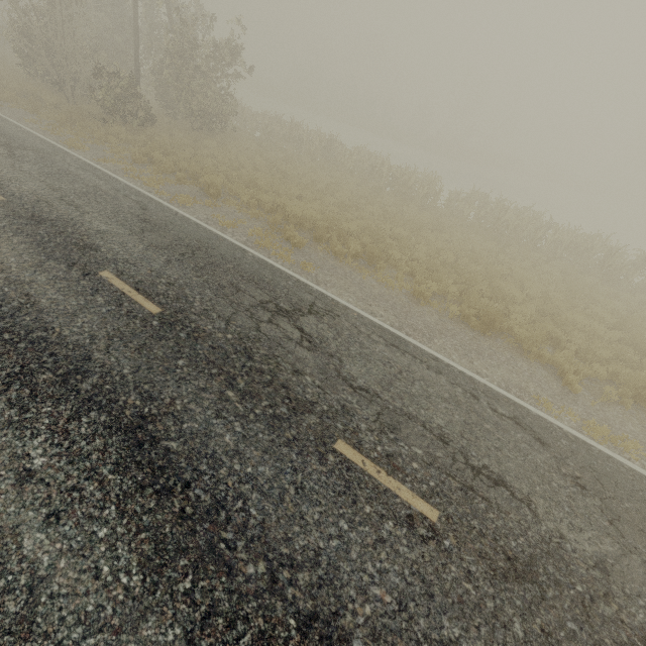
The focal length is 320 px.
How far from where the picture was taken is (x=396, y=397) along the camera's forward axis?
588 cm

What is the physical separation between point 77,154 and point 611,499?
698 inches

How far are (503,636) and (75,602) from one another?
14.1ft

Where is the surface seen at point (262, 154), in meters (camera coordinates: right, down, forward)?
(-3.37, -9.43, 18.12)

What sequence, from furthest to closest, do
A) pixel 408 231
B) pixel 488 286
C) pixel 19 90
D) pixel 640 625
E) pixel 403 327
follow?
pixel 19 90 > pixel 408 231 > pixel 488 286 > pixel 403 327 > pixel 640 625

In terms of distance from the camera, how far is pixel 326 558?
3643 millimetres

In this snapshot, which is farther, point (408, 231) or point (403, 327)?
point (408, 231)

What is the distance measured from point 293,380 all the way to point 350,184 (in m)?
14.8

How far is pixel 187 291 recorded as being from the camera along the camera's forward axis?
6.86 m

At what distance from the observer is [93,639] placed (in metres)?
2.82

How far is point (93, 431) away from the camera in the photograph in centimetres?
416

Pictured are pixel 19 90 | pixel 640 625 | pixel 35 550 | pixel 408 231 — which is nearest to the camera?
pixel 35 550

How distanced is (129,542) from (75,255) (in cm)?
607

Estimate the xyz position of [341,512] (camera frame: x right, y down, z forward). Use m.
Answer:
(0.24, 2.38, 4.07)

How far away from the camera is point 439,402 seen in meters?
6.08

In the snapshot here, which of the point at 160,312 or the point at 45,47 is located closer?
the point at 160,312

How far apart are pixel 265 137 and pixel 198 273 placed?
19317mm

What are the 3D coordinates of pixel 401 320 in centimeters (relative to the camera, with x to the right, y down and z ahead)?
(205, -7, 848)

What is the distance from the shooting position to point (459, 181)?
104 feet

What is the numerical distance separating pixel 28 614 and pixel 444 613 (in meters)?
4.01

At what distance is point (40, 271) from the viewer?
6.27m

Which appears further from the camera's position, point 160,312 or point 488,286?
point 488,286
